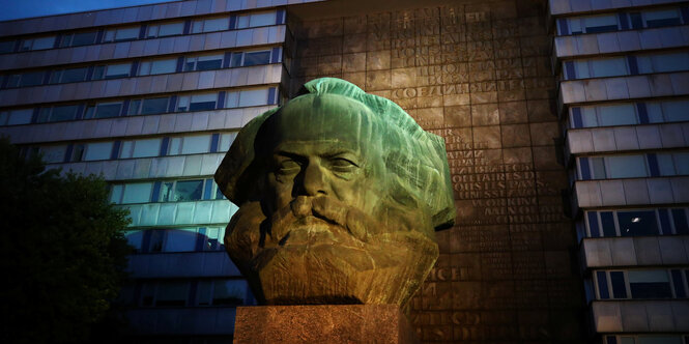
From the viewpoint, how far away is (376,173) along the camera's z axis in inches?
187

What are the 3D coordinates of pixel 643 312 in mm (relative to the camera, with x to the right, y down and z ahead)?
(10476, 4912, 18000)

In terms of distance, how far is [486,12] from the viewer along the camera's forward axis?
23844 mm

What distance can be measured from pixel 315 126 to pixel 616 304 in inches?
685

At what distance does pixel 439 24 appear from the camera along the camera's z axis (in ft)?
78.9

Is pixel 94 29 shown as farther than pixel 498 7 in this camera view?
Yes

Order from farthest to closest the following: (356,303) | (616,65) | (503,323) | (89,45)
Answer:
(89,45), (616,65), (503,323), (356,303)

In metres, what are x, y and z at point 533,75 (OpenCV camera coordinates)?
(8.18, -4.20, 22.31)

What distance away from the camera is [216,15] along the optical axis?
27.8 metres

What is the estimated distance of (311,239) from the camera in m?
4.40

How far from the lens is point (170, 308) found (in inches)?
886

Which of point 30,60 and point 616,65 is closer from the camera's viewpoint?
point 616,65

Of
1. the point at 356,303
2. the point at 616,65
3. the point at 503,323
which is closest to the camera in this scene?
the point at 356,303

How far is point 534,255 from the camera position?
62.7ft

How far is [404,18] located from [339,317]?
73.7ft

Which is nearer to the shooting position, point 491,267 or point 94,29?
point 491,267

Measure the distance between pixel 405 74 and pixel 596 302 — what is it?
12.1 meters

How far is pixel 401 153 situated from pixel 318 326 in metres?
1.90

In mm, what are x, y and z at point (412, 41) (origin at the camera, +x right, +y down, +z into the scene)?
(3184, -6054, 23953)

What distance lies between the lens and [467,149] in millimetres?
21266

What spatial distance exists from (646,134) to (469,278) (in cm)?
951

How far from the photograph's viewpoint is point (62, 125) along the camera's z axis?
89.8ft

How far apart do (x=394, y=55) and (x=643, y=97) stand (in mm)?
10691
